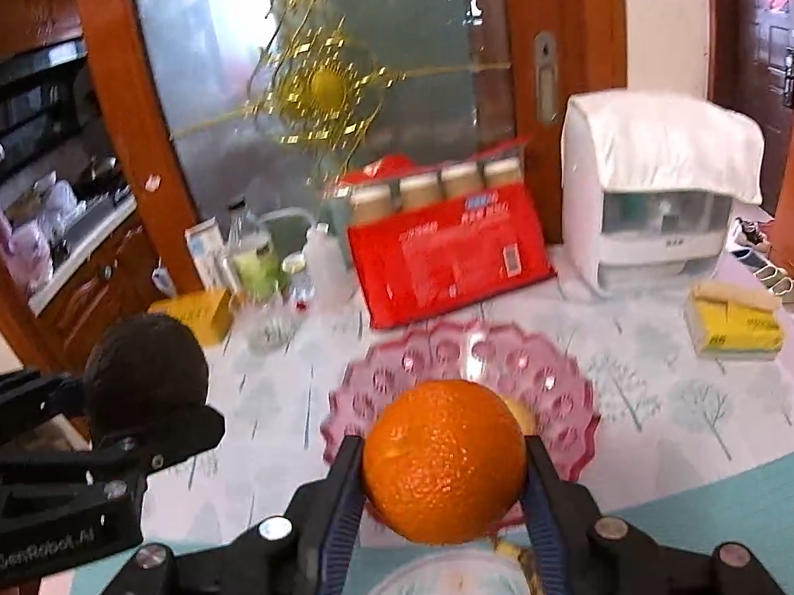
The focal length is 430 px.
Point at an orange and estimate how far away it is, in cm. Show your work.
Location: (445, 447)
Edges: (362, 462), (525, 462)
Size in the image = 525 - 362 = 163 px
Real size ≈ 4.0 cm
Distance = focal length * real size / size in the image = 430 * 4.0 / 163 = 10.6 cm
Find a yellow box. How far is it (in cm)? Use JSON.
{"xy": [203, 311], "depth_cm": 65.1}
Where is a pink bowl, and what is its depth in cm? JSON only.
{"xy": [516, 362], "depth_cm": 49.8}
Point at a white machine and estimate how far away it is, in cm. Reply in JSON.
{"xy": [652, 168], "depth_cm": 46.5}
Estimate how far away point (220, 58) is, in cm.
53.4
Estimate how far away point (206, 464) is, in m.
0.47
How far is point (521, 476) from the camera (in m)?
0.10
